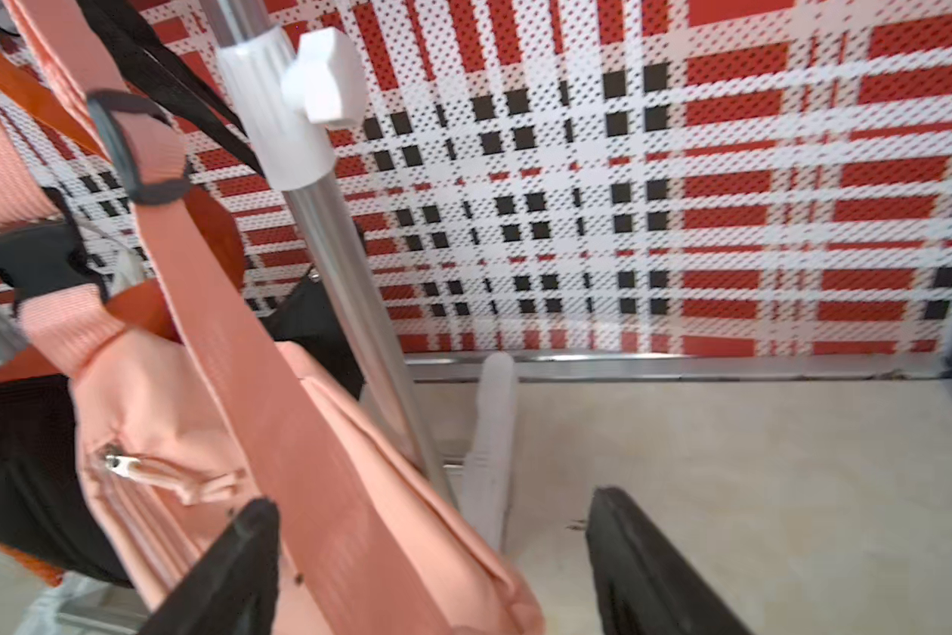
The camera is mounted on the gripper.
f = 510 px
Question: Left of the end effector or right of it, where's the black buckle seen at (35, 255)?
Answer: left

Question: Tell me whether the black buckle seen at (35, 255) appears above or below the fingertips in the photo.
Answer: above

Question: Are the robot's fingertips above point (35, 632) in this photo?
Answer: yes

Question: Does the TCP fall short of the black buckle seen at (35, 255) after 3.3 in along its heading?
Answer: yes

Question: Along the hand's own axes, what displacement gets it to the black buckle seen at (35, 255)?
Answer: left 7.8 in / down 1.0 in / forward 6.3 in

